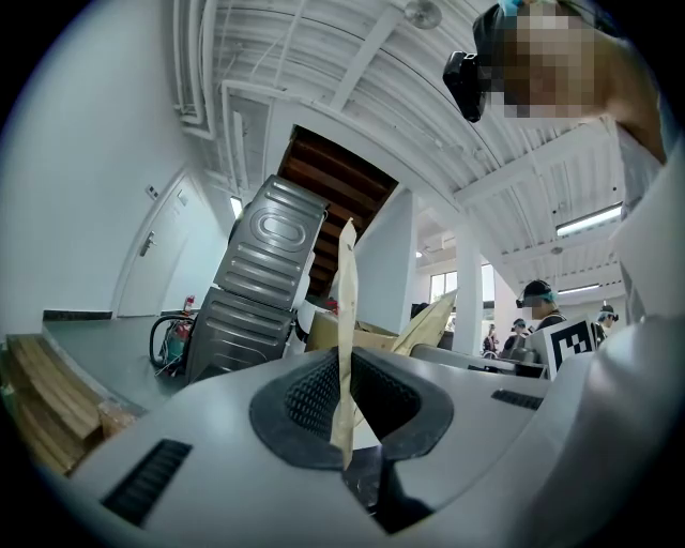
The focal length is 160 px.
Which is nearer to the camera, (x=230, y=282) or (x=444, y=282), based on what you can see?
(x=230, y=282)

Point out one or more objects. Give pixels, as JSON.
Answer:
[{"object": "thin packet", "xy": [347, 322]}]

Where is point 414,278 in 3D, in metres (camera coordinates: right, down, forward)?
(0.615, 0.075, 1.356)

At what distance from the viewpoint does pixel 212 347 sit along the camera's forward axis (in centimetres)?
68.1

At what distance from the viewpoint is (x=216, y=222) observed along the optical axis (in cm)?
294.5

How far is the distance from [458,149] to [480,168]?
36.6 cm

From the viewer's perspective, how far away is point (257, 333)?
805mm

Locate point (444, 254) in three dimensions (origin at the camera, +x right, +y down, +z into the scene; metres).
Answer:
(2.580, -0.416, 3.783)

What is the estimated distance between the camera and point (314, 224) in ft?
3.553

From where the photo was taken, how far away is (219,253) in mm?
3499

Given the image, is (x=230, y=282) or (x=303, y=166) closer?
(x=230, y=282)

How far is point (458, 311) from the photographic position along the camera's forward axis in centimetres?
156.6

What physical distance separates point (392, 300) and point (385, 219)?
3.584ft

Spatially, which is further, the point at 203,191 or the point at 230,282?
the point at 203,191

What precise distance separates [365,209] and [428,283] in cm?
346.2

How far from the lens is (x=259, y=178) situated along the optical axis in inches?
83.45

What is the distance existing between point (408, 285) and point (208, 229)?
3745mm

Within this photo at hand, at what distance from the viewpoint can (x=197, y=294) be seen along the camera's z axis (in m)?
2.751
